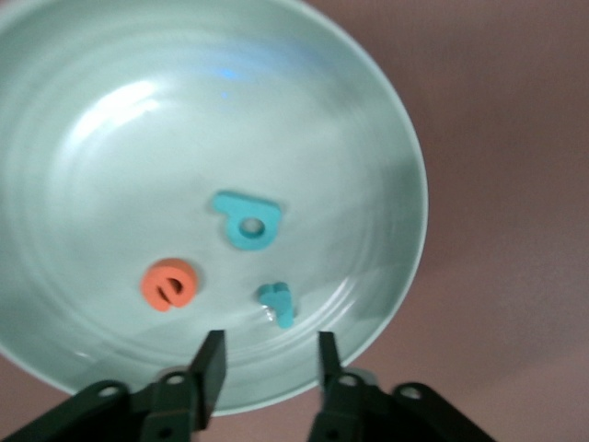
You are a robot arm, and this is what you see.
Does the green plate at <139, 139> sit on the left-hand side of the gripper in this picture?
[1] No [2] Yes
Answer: [2] Yes
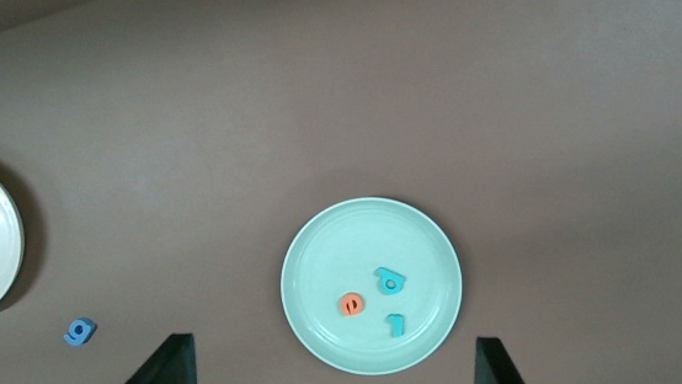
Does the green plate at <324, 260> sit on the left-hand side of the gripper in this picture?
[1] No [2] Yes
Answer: [2] Yes
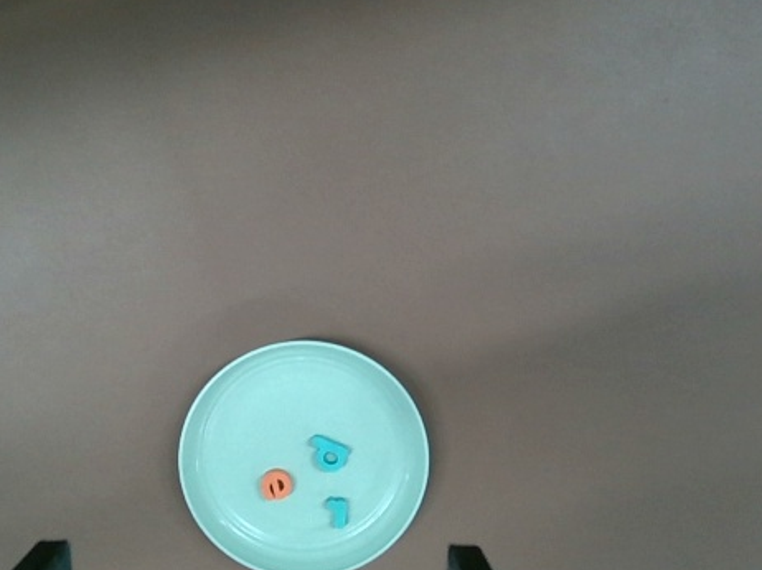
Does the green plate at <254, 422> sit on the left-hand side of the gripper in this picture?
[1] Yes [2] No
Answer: [1] Yes
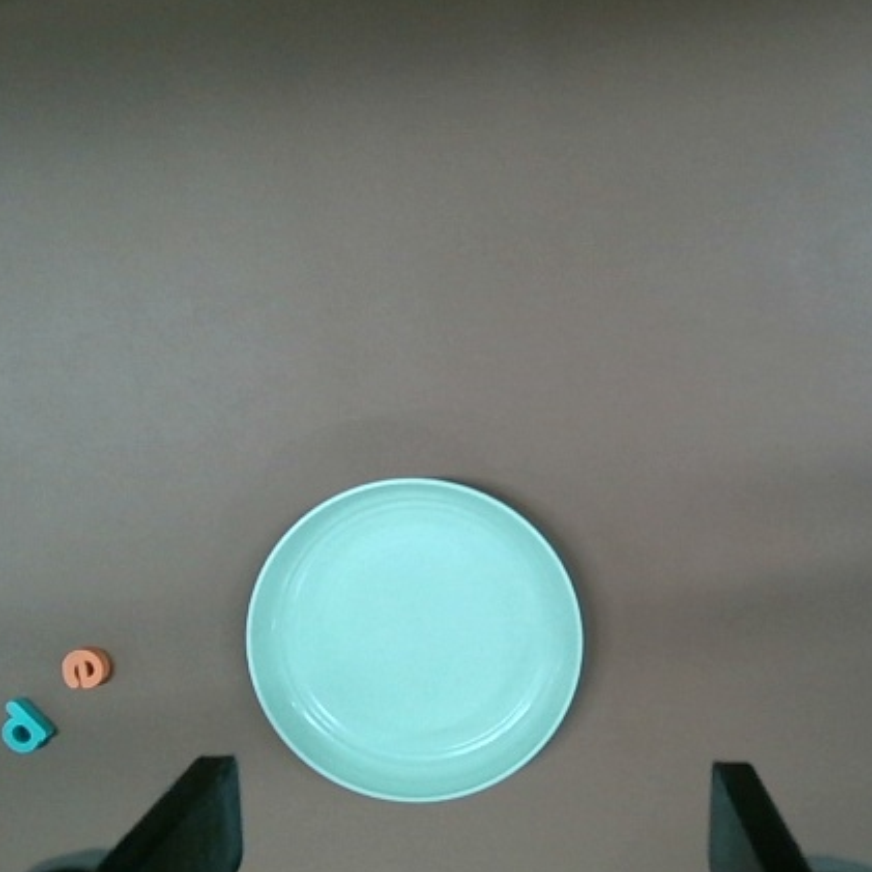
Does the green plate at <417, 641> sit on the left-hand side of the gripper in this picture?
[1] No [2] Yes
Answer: [2] Yes
